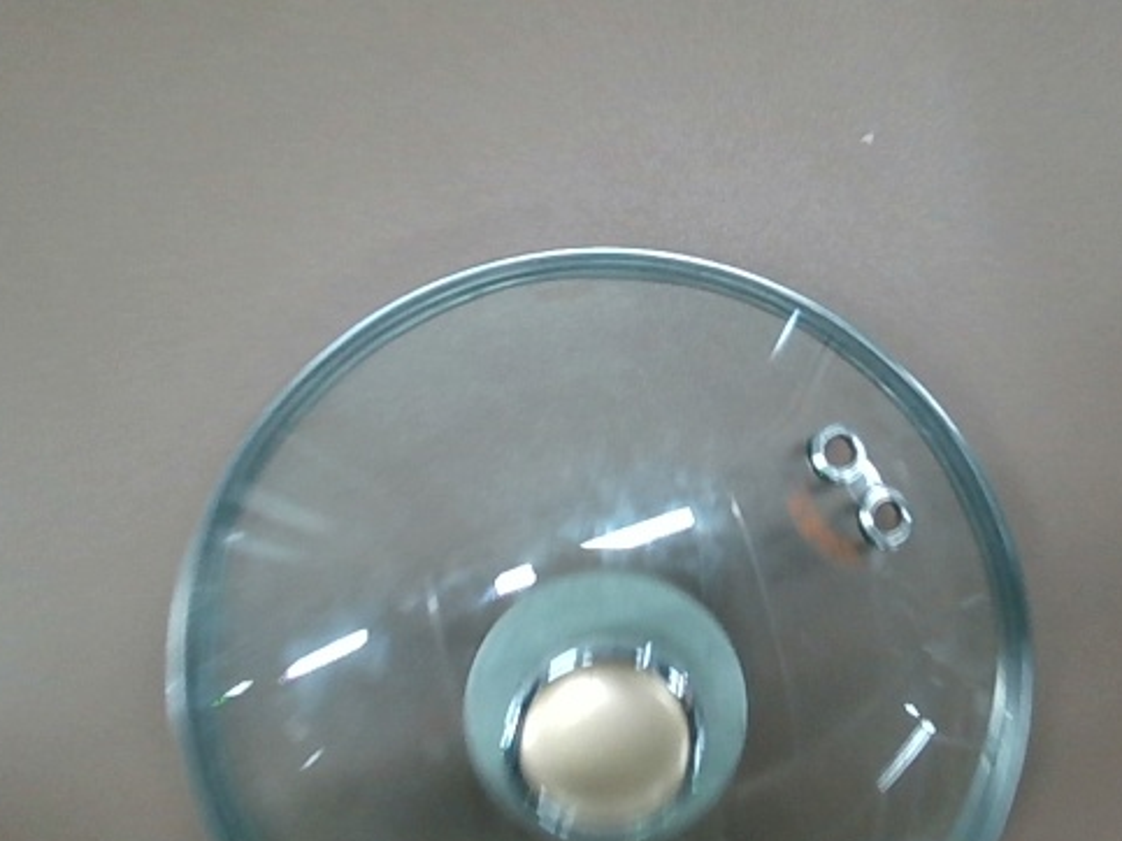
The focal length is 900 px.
What width must the gripper clear to close on the knob? I need it in cm. Round it. Spell it out.
Answer:
Four centimetres
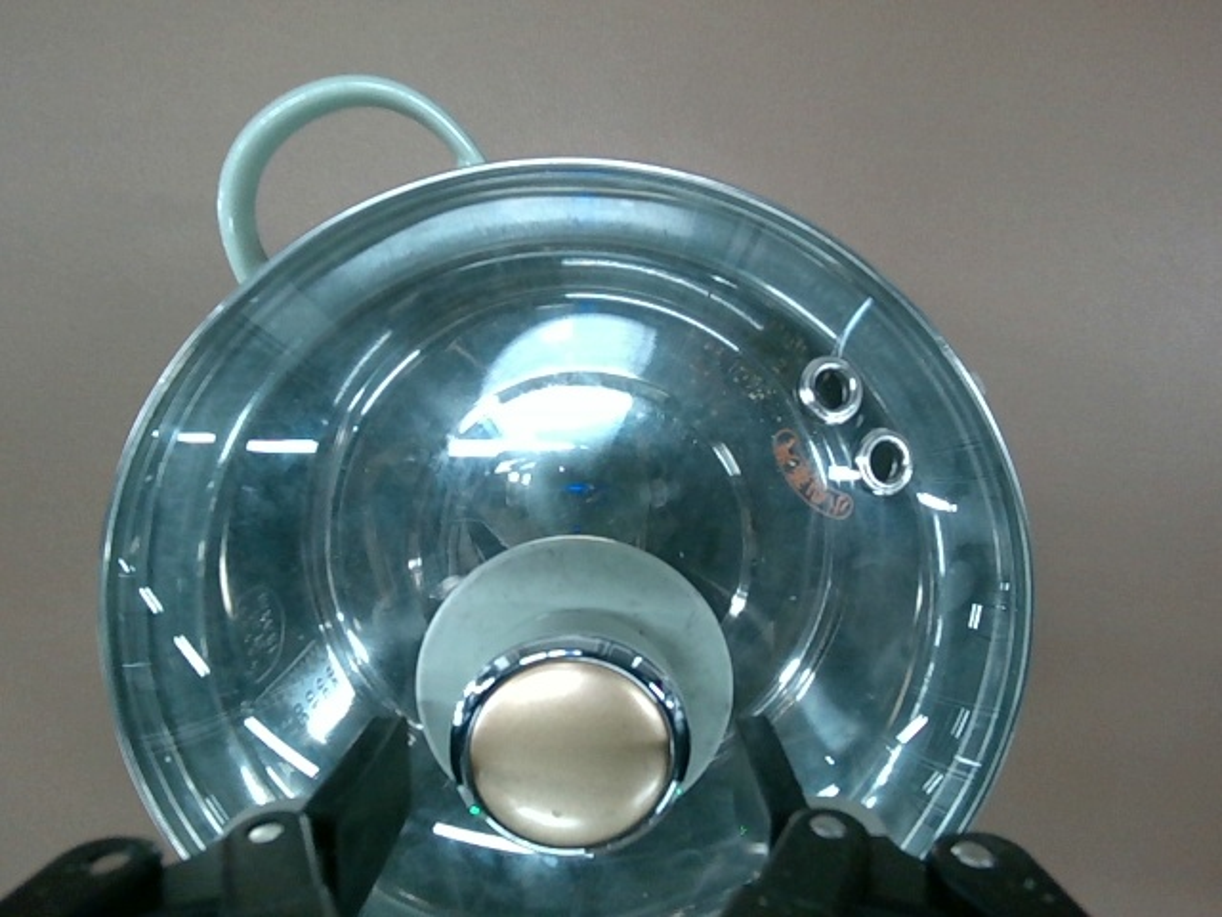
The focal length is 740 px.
What width must the gripper clear to close on the copper-coloured knob? I need it in cm. Round it. Spell it out.
Answer:
Four centimetres
